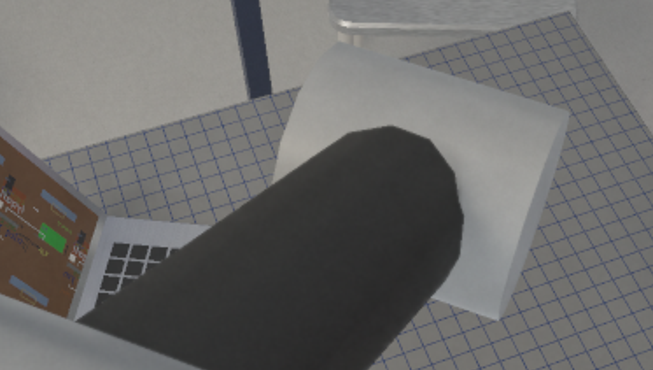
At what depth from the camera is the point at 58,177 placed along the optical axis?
94.4 cm

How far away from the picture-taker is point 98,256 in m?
0.962

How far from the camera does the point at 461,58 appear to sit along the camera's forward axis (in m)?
1.113

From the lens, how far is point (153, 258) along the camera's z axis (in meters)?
0.957

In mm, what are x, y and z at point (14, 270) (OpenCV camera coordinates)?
(-273, 77, 873)

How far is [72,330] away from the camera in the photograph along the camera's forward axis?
0.786 feet

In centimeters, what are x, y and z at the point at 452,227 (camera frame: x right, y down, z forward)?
(4.7, 1.6, 35.7)

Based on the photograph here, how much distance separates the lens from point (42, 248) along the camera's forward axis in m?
0.907

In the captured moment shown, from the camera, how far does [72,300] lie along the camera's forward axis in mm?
925

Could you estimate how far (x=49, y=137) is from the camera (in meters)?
2.170

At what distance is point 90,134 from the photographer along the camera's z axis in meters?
2.172
